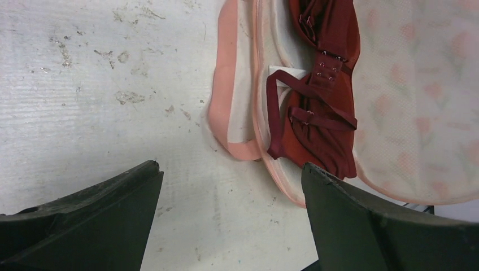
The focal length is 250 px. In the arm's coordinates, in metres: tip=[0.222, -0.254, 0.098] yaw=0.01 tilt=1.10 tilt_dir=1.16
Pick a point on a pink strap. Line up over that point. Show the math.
Pink strap: pixel (243, 151)
Going straight down, the gripper lands at: (172, 161)
Offset right in the picture ~ 0.077 m
Offset up in the picture ~ 0.010 m
Picture right, in the arm's axes = (cos(yaw), sin(yaw)) = (cos(0.01), sin(0.01)) = (1.000, 0.010)
Picture up, in the arm's axes = (-sin(yaw), cos(yaw)) = (-0.010, 1.000)
Move = offset right * picture right + offset up * picture up = 0.077 * (1.000, 0.010) + 0.010 * (-0.010, 1.000) = (0.077, 0.011) m
New position = tip + move = (0.222, -0.254) + (0.077, 0.011) = (0.299, -0.243) m
Length of the move = sqrt(0.077**2 + 0.011**2) = 0.078 m
Lined up before moving (within 0.02 m)? 0.078 >= 0.02, so no
